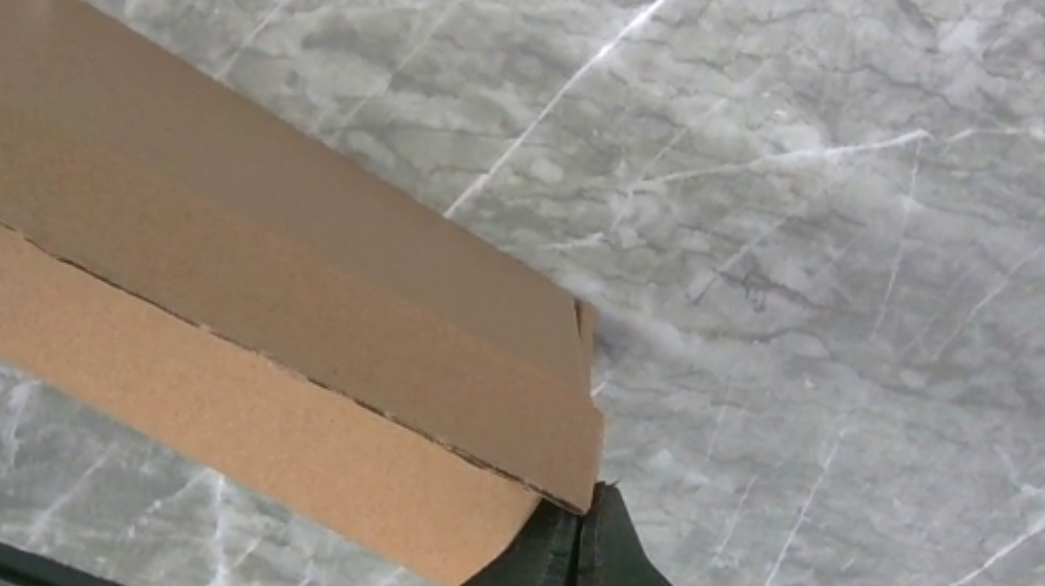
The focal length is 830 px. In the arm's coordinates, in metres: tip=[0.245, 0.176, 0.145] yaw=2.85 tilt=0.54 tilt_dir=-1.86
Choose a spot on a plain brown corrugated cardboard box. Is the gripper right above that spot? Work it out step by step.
Plain brown corrugated cardboard box: pixel (141, 240)
Spot straight below the gripper: (602, 328)
Offset right in the picture ≈ -0.069 m
Offset up in the picture ≈ 0.048 m
Picture right, in the arm's axes = (cos(yaw), sin(yaw)) = (cos(2.85), sin(2.85)) = (-0.958, 0.287)
Picture up, in the arm's axes = (-sin(yaw), cos(yaw)) = (-0.287, -0.958)
Move = offset right × picture right + offset up × picture up = -0.069 × (-0.958, 0.287) + 0.048 × (-0.287, -0.958) = (0.052, -0.066) m
Target = tip + move = (0.245, 0.176) + (0.052, -0.066) = (0.297, 0.110) m
Distance to move = √(0.052² + (-0.066)²) = 0.084 m
Lined up (within 0.02 m)? 0.084 ≥ 0.02, so no
